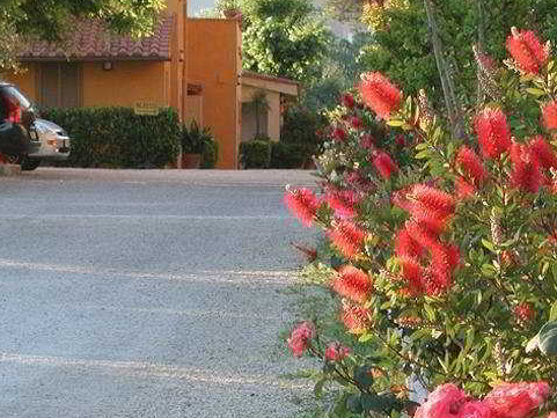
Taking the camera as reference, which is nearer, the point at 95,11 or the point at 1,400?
the point at 1,400

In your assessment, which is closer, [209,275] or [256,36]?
[209,275]

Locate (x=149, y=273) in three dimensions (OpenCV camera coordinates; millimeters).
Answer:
(-1029, 520, 12801)

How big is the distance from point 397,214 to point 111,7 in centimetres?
2525

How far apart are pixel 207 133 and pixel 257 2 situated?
1881 cm

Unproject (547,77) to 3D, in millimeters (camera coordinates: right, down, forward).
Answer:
(653, -321, 3921)

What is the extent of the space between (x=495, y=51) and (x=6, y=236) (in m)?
6.70

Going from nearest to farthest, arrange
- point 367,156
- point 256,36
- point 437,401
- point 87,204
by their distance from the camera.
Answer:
point 437,401
point 367,156
point 87,204
point 256,36

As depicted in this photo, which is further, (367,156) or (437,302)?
(367,156)

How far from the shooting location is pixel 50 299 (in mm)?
11195

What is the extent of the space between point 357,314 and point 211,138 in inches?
1562

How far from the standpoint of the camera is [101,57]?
41.5 m

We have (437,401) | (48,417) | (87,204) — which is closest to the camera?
(437,401)

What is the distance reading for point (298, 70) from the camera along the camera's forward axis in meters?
62.1

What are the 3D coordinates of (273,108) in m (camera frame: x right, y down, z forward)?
(-0.16, -3.45, 54.93)

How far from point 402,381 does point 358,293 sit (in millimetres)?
718

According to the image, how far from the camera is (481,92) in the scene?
7638mm

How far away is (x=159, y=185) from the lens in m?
25.2

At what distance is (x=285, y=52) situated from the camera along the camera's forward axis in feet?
203

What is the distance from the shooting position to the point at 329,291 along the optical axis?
1138 centimetres

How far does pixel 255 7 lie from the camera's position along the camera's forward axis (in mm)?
62242

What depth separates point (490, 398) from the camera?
3.20 metres

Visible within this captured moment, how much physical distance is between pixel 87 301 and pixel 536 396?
8127 mm
